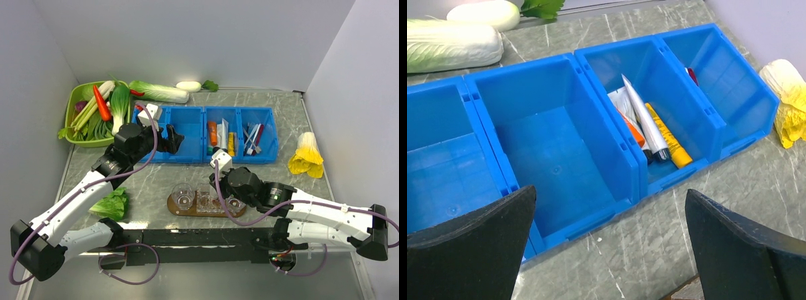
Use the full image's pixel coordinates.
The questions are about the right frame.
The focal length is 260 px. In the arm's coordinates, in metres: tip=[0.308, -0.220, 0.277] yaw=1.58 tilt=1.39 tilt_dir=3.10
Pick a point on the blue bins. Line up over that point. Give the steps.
Blue bins: pixel (561, 167)
Where the gripper would land: (571, 260)
Gap right in the image ≈ -0.031 m
Gap up in the image ≈ 0.141 m
Image right, in the arm's axes = (cos(yaw), sin(yaw)) = (cos(1.58), sin(1.58)) = (-0.009, 1.000)
Image up, in the arm's axes = (-sin(yaw), cos(yaw)) = (-1.000, -0.009)
Move = gap right × image right + gap up × image up = -0.031 × (-0.009, 1.000) + 0.141 × (-1.000, -0.009) = (-0.141, -0.032) m
New position = tip + move = (0.308, -0.220) + (-0.141, -0.032) = (0.167, -0.252) m
Length of the move = √((-0.141)² + (-0.032)²) = 0.145 m
Lined up before moving (within 0.02 m)? 0.145 ≥ 0.02, so no
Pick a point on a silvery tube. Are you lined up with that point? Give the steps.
Silvery tube: pixel (650, 130)
Where the gripper would land: (571, 260)
Gap right in the image ≈ 0.108 m
Gap up in the image ≈ 0.210 m
Image right, in the arm's axes = (cos(yaw), sin(yaw)) = (cos(1.58), sin(1.58)) = (-0.009, 1.000)
Image up, in the arm's axes = (-sin(yaw), cos(yaw)) = (-1.000, -0.009)
Move = gap right × image right + gap up × image up = 0.108 × (-0.009, 1.000) + 0.210 × (-1.000, -0.009) = (-0.211, 0.106) m
New position = tip + move = (0.308, -0.220) + (-0.211, 0.106) = (0.097, -0.114) m
Length of the move = √((-0.211)² + 0.106²) = 0.236 m
Lined up (within 0.02 m)? 0.236 ≥ 0.02, so no
